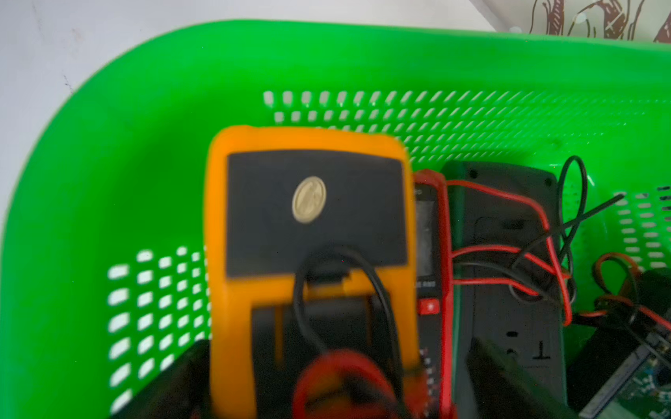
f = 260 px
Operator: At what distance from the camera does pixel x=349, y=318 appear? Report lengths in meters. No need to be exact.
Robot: 0.08 meters.
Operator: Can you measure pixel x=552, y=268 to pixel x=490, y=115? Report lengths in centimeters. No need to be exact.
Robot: 10 centimeters.
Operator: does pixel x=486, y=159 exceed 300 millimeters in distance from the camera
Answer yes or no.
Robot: No.
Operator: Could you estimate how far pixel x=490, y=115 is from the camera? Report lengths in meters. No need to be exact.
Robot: 0.14 meters.
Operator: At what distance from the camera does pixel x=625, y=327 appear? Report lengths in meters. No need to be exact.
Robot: 0.17 meters.
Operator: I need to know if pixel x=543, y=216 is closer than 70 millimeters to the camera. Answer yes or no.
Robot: No.
